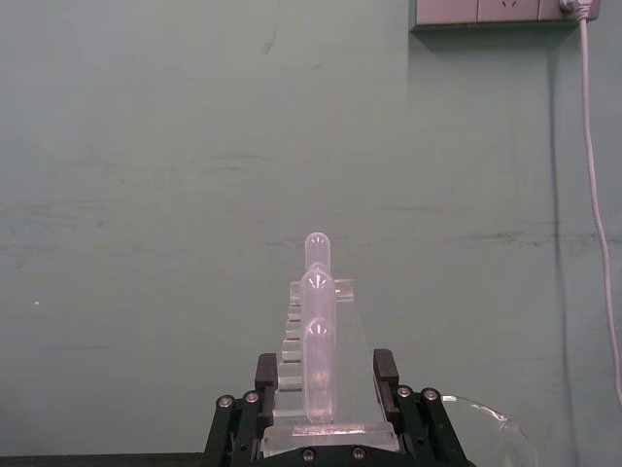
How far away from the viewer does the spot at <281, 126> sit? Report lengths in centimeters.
58.3 centimeters
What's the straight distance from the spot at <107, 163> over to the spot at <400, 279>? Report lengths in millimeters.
504 millimeters
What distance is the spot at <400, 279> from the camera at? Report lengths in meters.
0.636 meters
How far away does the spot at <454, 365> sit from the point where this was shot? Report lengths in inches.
26.6 inches
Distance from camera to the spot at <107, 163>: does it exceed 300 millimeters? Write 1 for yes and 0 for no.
1
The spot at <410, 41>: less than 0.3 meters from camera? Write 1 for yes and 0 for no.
0
